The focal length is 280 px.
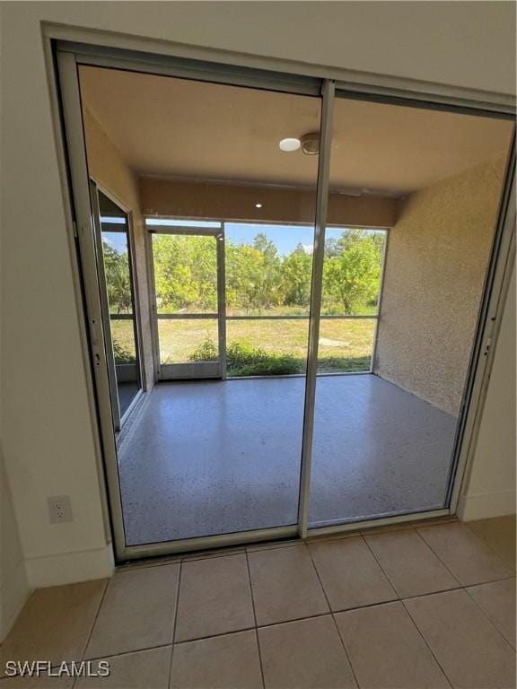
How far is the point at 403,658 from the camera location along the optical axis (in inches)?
41.7

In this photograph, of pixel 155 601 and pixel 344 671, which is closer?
pixel 344 671

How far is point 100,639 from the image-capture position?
1.11m

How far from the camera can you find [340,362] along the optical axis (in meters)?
3.49

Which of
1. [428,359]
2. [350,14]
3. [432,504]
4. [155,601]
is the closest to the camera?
[350,14]

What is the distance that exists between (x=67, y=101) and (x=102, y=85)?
564 mm

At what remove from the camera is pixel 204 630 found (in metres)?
1.14

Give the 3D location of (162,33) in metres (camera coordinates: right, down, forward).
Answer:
(-0.32, -1.04, 0.95)

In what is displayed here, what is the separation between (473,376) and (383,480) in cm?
95

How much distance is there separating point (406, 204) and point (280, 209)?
5.43 ft

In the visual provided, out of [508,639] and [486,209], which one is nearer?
[508,639]

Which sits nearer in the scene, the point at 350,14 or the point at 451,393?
the point at 350,14

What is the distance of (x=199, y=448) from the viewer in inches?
93.6

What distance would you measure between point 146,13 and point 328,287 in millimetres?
1545

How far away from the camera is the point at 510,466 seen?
1681mm

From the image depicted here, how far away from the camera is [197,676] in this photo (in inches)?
39.6

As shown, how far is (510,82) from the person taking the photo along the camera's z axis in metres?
1.19

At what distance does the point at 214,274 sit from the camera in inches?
141

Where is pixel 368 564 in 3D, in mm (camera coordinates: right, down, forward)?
(550, 1102, 1418)

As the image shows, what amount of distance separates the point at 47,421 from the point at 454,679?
1807mm

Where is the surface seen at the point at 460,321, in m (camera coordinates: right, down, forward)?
(2.03, -0.23, 2.86)

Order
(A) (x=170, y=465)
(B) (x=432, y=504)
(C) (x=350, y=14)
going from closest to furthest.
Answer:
1. (C) (x=350, y=14)
2. (B) (x=432, y=504)
3. (A) (x=170, y=465)

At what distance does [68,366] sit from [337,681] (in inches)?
59.8
